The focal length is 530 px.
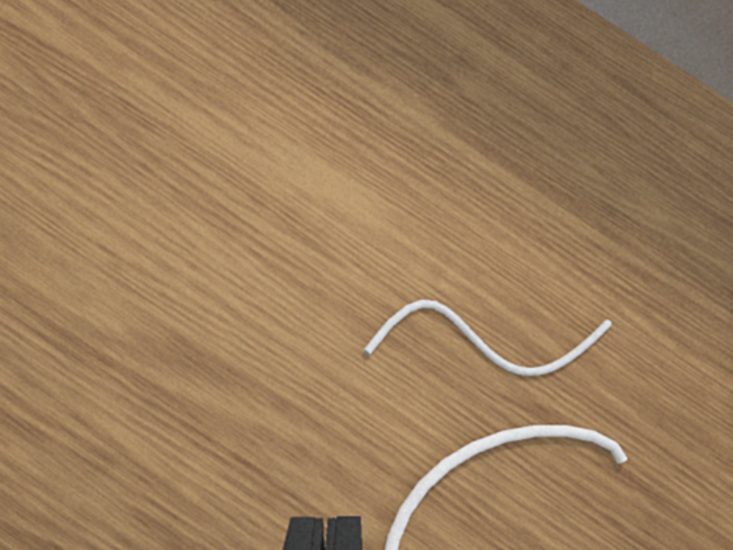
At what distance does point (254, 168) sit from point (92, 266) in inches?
4.77

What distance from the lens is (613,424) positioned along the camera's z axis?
0.350 m

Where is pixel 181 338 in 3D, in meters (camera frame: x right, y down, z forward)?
(-0.107, 0.037, 0.308)

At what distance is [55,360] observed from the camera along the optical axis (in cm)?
28.8

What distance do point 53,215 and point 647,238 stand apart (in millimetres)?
432

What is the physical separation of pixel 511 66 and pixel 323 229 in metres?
0.254

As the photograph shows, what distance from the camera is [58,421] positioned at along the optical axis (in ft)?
0.908

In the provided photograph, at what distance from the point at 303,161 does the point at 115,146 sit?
4.83 inches

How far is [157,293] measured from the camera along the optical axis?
0.316 m

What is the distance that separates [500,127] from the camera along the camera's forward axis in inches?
17.36

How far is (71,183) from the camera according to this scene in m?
0.332

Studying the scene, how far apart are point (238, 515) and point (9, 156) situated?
0.256m

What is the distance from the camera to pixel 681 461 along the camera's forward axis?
351 millimetres

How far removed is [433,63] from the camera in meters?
0.454

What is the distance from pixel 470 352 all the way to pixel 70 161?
0.933ft

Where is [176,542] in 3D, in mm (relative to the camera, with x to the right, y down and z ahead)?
(-95, 134, 266)

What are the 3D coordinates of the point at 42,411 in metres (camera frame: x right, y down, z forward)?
(-0.167, 0.071, 0.277)

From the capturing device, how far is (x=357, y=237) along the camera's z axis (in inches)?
14.34
